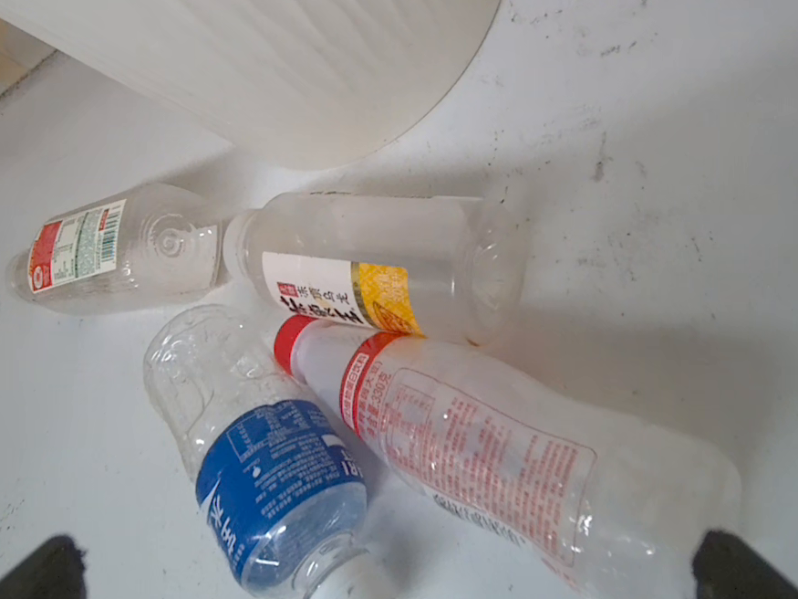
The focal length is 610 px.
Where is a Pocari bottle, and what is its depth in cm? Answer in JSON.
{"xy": [281, 493], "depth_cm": 23.9}
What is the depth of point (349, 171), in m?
0.356
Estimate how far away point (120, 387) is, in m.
0.402
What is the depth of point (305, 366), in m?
0.290
